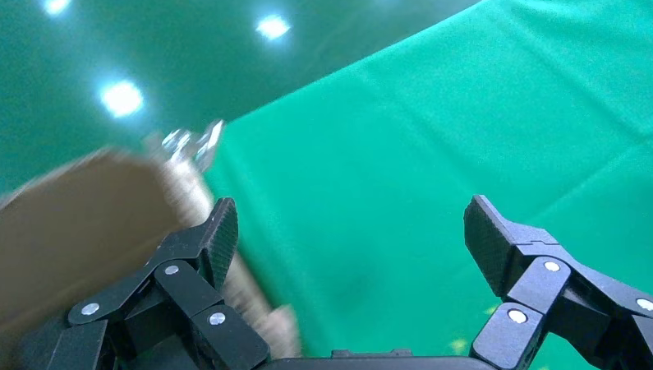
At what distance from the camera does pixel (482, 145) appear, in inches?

19.8 inches

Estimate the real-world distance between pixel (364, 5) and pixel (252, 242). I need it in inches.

17.3 inches

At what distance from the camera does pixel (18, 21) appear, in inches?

22.9 inches

